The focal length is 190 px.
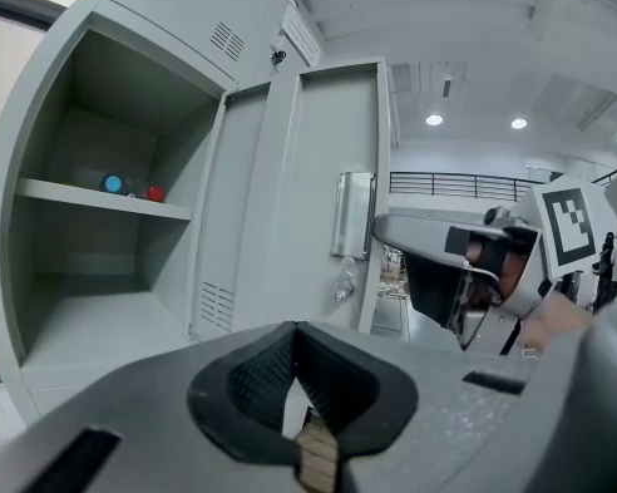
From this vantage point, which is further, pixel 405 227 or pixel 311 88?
pixel 311 88

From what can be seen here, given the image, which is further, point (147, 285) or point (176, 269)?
point (147, 285)

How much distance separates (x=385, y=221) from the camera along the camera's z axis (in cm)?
14.8

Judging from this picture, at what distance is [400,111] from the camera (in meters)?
4.431

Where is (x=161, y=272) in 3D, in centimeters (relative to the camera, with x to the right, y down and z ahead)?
(-32.3, 6.5, 34.9)

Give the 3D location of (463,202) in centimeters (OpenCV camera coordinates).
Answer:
(477.6, -124.2, 490.3)

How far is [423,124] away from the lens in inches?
186.30

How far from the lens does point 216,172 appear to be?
265 mm

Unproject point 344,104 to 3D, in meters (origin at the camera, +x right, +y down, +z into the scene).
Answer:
(0.050, -0.184, 0.208)

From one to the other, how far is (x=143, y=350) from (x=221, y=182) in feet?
0.903

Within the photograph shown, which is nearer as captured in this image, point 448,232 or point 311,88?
point 448,232

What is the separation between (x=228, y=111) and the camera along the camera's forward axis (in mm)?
261

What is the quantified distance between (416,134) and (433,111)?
1256 millimetres

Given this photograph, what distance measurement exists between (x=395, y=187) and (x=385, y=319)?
5327mm

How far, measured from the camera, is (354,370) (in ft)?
0.223

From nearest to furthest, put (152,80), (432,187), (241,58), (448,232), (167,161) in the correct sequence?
(448,232) → (152,80) → (241,58) → (167,161) → (432,187)

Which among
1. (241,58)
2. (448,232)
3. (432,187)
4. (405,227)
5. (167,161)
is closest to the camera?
(448,232)

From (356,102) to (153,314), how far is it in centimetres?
49.7

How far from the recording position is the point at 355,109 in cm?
20.5

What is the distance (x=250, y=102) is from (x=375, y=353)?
346 millimetres

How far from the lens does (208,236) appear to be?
267mm

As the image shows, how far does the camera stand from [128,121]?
31.6 cm

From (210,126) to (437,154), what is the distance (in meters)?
7.126
